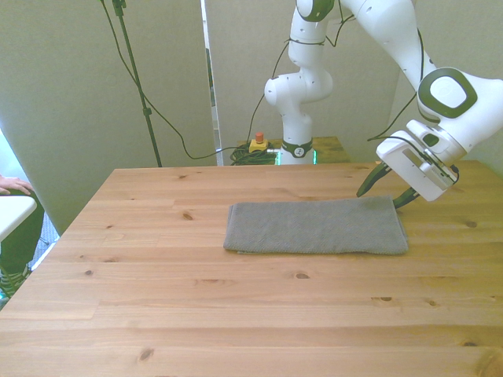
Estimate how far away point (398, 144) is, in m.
0.64
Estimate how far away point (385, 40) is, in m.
0.71
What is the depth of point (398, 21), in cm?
67.3
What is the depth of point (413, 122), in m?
0.65
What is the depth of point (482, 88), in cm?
59.7
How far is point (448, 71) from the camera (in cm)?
61.3
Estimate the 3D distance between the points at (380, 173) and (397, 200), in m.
0.10
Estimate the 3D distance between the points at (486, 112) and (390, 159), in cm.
18.9
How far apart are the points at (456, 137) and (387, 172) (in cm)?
14.4
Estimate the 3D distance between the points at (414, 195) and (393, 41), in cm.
36.4
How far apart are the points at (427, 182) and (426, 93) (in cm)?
19.6
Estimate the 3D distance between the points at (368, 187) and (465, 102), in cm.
24.8
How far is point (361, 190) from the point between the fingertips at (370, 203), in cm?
5.1
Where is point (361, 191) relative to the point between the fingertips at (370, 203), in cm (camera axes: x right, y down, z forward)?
-3.1, -2.9, -2.9
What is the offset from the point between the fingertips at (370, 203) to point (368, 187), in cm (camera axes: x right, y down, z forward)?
-2.0, -3.8, -3.8
